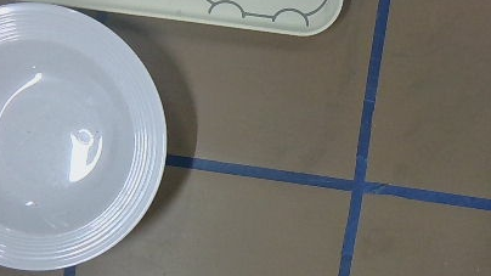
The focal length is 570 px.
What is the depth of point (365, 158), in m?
0.503
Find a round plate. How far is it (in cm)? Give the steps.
Location: (48, 124)
Edges: (47, 5), (47, 269)
Span in the image = 269 − 5 = 264 px
Real span ≈ 22.3 cm
Depth = focal length × real span / span in the image = 570 × 22.3 / 264 = 48.1 cm
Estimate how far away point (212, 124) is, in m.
0.501
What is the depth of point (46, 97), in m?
0.493
